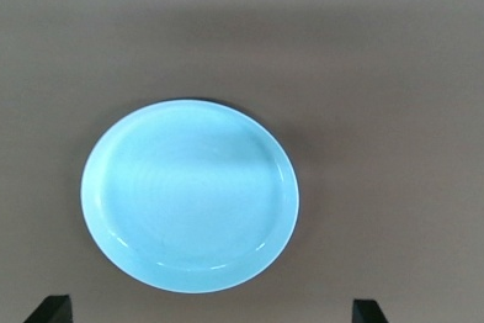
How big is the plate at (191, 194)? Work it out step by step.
Actual size ≈ 19.0 cm
Edges: (81, 196), (298, 196)
Size in the image = 298 − 81 = 217 px
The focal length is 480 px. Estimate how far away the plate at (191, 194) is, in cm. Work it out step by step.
Distance from the camera = focal length × actual size / size in the image = 480 × 19.0 / 217 = 42.0 cm
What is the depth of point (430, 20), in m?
0.379
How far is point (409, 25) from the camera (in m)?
0.380
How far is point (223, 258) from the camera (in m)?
0.449
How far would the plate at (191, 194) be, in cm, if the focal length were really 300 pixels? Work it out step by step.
Distance from the camera = focal length × actual size / size in the image = 300 × 19.0 / 217 = 26.3 cm
